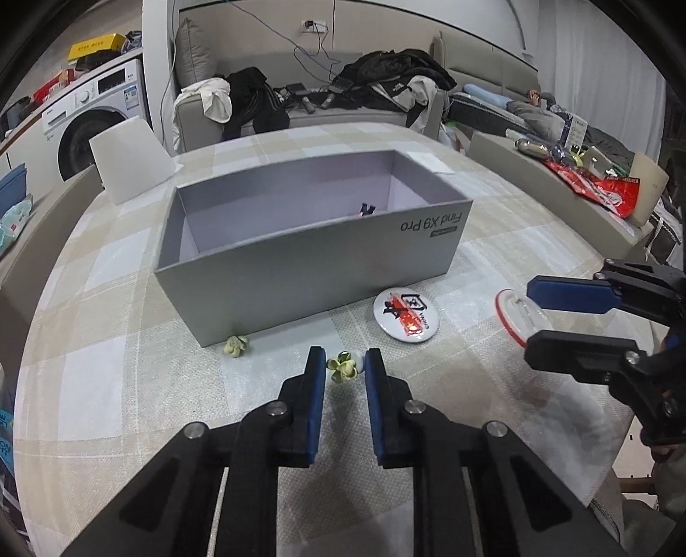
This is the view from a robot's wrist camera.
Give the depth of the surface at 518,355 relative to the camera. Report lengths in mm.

roughly 143 mm

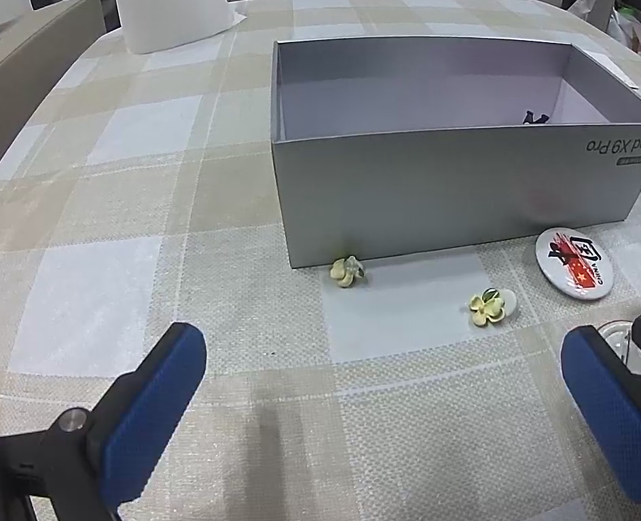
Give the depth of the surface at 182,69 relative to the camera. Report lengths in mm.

roughly 329 mm

